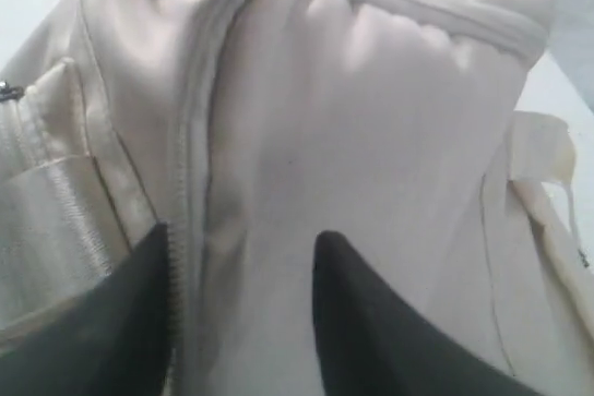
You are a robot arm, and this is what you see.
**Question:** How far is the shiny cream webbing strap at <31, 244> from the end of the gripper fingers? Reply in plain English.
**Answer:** Around 67 mm, I'd say.

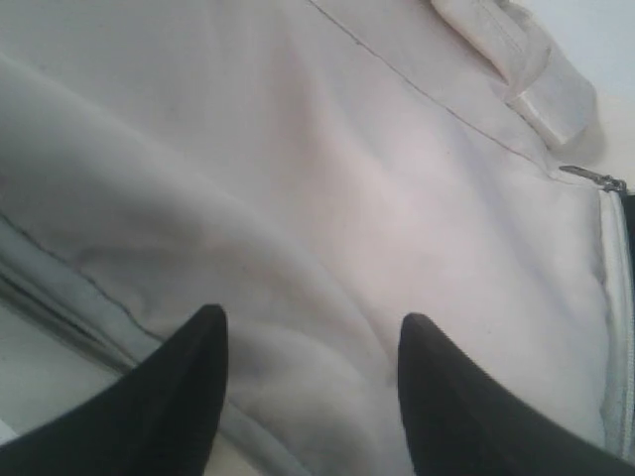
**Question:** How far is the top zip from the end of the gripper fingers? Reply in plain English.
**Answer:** Around 209 mm, I'd say.

